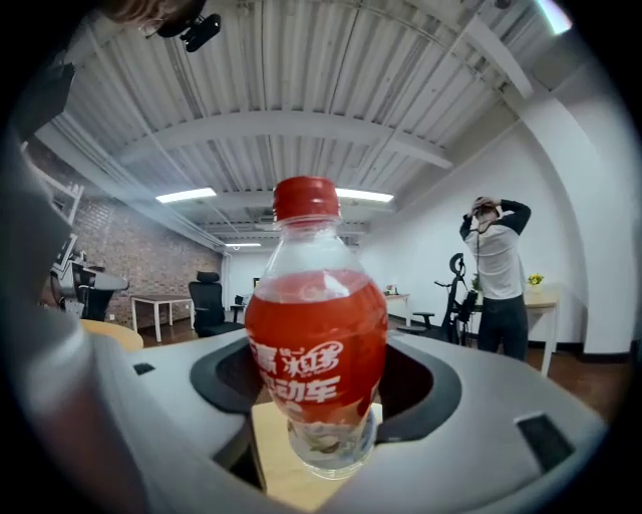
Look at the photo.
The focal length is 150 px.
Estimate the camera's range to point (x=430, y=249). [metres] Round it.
2.40 metres.
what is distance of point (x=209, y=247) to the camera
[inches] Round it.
180 inches.
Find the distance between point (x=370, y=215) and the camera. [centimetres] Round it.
417 centimetres.
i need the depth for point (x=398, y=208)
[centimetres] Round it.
310 centimetres.
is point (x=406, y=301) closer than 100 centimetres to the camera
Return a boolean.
False
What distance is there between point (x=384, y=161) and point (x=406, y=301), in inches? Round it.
96 inches.
